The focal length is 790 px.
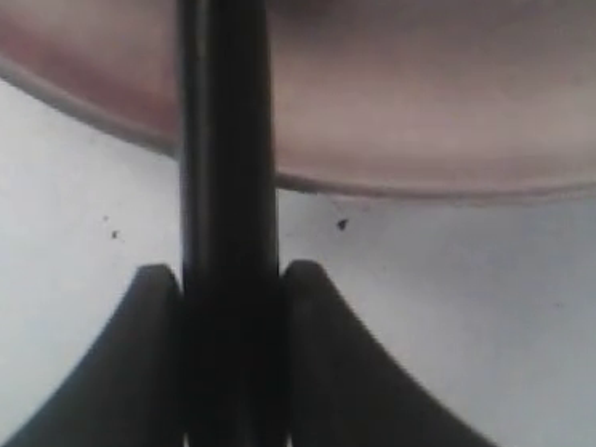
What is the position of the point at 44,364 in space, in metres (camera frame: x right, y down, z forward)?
(-0.052, 0.029, 0.161)

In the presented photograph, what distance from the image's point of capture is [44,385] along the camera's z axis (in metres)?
0.163

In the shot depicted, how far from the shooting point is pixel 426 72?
13.5 cm

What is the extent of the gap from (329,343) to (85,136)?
0.232 feet

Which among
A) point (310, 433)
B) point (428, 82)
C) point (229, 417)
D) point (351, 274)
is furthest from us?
point (351, 274)

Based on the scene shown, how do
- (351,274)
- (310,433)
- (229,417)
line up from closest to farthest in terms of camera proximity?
(310,433)
(229,417)
(351,274)

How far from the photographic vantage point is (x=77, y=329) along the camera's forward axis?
15.8 cm

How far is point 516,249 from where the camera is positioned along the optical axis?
15.3 centimetres

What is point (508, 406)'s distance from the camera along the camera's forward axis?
0.167 m

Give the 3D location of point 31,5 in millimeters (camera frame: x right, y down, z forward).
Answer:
(-44, -36, 124)

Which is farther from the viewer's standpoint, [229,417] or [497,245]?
[497,245]

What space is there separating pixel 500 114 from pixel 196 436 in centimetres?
8.1

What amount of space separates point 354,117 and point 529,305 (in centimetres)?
5.3

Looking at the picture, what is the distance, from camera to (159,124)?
13.0 centimetres

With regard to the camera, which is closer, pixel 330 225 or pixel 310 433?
pixel 310 433

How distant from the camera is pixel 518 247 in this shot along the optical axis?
0.503 ft

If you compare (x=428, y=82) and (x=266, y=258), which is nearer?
(x=266, y=258)

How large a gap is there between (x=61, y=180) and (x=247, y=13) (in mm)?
55

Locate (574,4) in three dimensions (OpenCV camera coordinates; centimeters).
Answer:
(4.5, -3.6, 13.2)

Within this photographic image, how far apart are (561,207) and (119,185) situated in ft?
0.266

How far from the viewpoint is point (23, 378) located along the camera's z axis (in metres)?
0.162

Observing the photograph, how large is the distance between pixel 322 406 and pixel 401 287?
2.93 inches

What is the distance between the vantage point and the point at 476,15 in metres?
0.133
